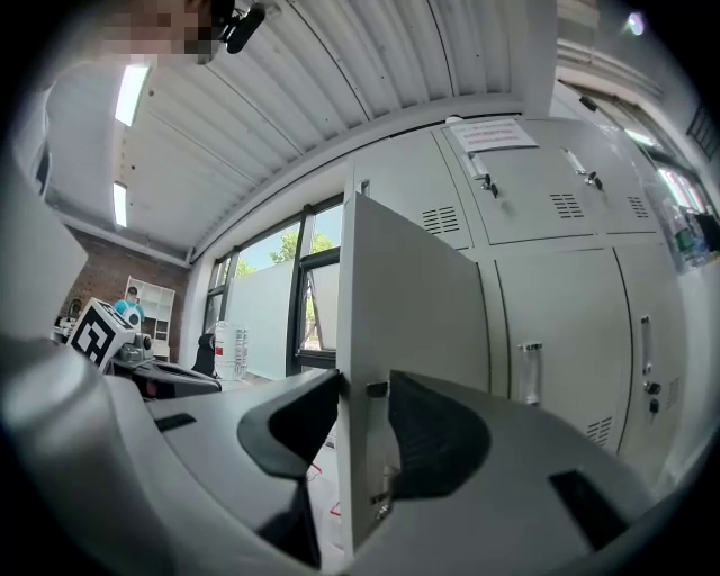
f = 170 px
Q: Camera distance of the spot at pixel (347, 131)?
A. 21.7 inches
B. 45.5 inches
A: B
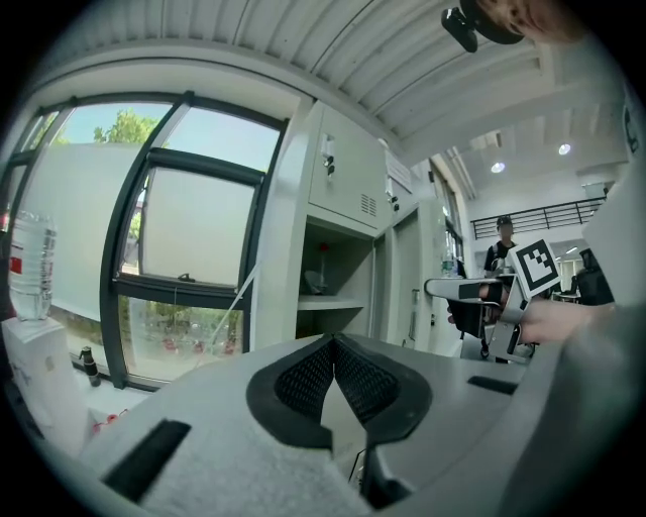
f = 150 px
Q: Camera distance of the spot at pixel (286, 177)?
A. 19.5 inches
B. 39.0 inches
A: A
